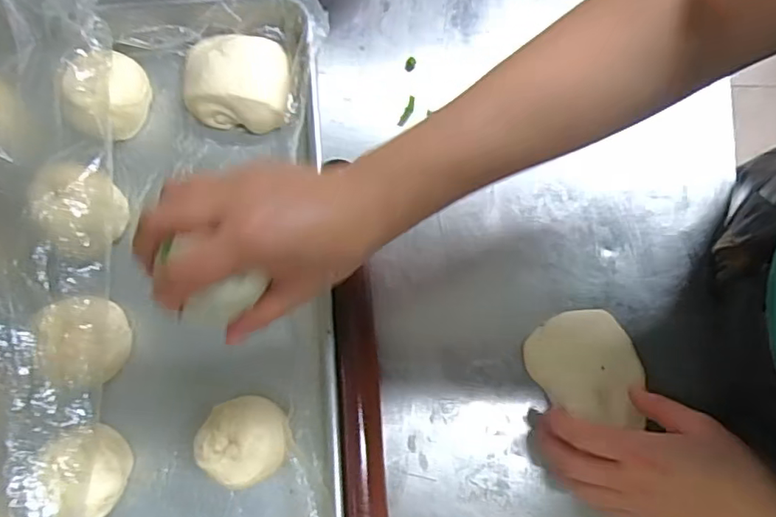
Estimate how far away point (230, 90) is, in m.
0.461
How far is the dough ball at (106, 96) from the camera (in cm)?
45.8
